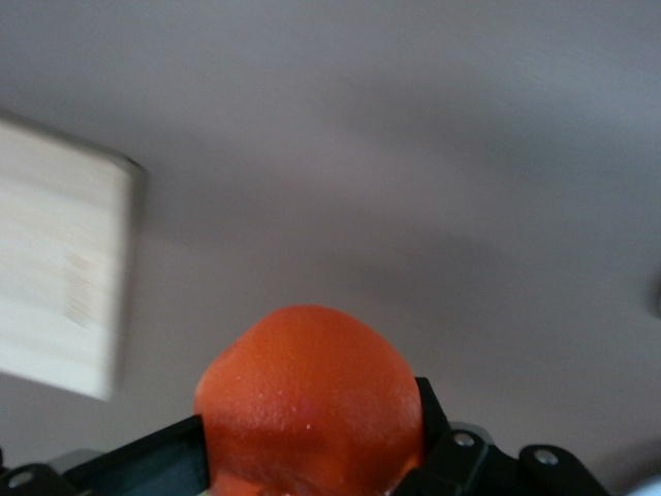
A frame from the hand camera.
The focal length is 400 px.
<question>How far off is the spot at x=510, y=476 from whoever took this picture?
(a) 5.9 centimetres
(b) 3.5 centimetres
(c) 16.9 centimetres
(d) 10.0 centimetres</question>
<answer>(d) 10.0 centimetres</answer>
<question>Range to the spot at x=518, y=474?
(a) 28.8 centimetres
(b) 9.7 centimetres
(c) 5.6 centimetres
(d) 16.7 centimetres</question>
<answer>(b) 9.7 centimetres</answer>
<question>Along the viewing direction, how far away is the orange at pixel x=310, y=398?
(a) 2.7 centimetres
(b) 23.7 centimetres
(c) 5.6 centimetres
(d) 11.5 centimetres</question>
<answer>(d) 11.5 centimetres</answer>
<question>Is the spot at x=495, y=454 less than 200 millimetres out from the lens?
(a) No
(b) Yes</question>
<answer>(b) Yes</answer>
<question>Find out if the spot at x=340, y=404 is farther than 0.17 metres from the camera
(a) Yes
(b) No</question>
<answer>(b) No</answer>
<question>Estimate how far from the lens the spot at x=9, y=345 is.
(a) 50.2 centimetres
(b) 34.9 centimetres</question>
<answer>(b) 34.9 centimetres</answer>
